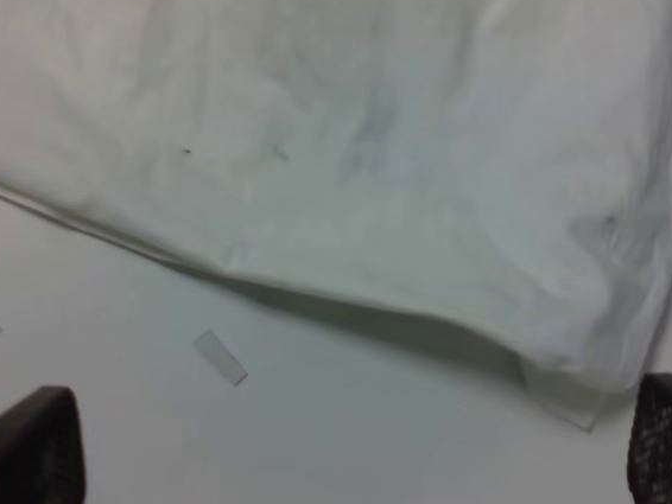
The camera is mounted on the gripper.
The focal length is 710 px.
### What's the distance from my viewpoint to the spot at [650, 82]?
36.8 centimetres

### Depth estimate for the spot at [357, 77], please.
36.6 centimetres

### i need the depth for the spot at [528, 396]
35.2 centimetres

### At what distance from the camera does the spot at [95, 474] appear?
33.9 centimetres

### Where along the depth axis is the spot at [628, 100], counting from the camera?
36.0 centimetres

